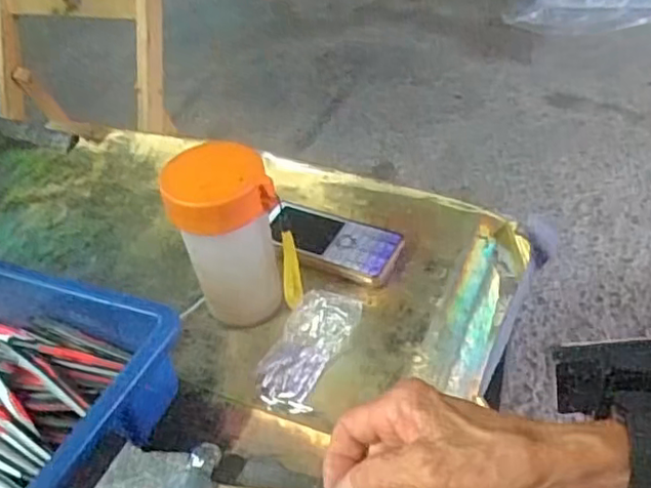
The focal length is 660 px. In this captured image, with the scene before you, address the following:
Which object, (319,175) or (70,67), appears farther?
(70,67)

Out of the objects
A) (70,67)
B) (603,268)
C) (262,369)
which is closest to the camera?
(262,369)

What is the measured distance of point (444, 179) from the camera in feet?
4.977

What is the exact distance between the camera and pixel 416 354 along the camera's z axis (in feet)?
1.554

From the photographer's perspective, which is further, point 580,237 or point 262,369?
point 580,237

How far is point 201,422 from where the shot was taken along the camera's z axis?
0.450 m

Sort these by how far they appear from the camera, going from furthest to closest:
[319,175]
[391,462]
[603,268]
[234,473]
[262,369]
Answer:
[603,268], [319,175], [262,369], [234,473], [391,462]

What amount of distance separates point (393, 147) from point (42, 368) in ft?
4.191

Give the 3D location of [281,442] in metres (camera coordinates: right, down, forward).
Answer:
(-0.029, 0.131, 0.434)

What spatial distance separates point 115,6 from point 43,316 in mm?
776

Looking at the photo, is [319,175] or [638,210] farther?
[638,210]

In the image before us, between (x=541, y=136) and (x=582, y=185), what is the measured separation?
20.2 centimetres

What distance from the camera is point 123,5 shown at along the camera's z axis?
3.543ft

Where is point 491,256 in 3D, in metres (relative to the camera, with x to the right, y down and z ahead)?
(0.140, 0.011, 0.553)

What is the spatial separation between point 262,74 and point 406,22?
560 mm

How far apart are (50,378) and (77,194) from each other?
0.280 meters

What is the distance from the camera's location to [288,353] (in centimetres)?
47.9

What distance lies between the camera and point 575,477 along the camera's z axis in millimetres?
287

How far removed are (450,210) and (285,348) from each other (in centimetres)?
20.1

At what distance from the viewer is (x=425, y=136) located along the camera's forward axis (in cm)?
162.7

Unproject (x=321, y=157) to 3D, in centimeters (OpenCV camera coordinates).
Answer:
(-1.0, -21.7, 164.7)

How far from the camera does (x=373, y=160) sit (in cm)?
158.4

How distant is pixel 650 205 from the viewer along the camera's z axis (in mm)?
1363
